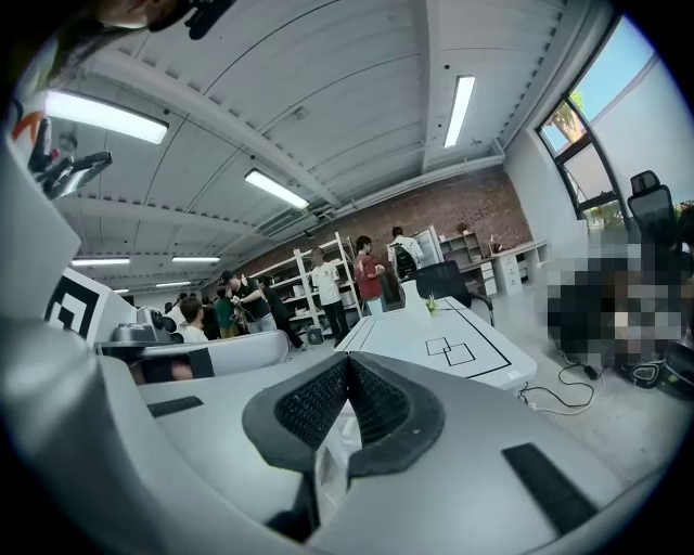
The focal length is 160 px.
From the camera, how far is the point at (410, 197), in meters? approximately 3.076 m
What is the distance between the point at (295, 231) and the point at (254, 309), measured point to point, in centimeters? approximately 232.7 cm
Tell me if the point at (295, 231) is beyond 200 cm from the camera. yes
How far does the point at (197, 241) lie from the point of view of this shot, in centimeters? approximately 299.1 cm
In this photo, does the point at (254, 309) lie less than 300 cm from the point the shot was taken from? yes
